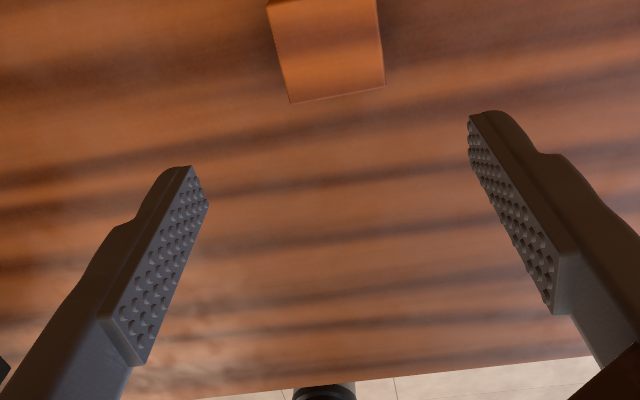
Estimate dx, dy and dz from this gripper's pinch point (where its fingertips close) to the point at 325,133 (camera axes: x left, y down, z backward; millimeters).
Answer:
(-1, -32, -158)

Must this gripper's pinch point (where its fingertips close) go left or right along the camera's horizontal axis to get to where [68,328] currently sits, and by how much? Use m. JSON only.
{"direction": "left", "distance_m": 0.049}

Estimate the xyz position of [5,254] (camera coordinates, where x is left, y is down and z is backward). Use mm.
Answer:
(249, 43, -355)

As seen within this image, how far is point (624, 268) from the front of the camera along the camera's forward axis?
0.068 meters

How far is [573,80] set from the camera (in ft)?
0.886

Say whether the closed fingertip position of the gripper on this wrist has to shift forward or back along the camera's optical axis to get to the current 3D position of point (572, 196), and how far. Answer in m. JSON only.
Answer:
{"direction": "back", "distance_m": 0.049}

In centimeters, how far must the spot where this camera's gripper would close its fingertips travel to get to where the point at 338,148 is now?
16.6

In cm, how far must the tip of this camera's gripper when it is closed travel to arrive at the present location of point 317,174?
17.5

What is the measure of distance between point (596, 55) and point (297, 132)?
0.183 metres

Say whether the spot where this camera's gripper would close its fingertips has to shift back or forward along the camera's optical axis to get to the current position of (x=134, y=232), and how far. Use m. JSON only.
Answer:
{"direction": "back", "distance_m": 0.028}

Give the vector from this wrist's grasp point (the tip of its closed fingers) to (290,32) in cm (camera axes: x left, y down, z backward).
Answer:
(1.7, -6.7, -7.5)

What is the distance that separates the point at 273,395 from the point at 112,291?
2113 millimetres

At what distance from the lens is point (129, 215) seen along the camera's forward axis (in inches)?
13.07

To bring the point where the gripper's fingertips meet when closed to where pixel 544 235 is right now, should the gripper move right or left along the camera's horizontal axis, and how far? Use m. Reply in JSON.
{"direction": "right", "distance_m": 0.037}

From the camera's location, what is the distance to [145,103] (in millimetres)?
283

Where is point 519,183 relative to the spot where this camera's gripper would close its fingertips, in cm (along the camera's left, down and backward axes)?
(-3.9, 0.8, 4.1)

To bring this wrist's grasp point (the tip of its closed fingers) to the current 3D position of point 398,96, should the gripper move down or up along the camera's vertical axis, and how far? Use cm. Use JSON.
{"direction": "up", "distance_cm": 5.3}

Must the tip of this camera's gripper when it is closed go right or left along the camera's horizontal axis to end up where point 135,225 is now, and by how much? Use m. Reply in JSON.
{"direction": "left", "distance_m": 0.048}

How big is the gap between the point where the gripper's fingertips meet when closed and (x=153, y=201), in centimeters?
5.1

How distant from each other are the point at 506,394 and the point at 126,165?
2.117 metres
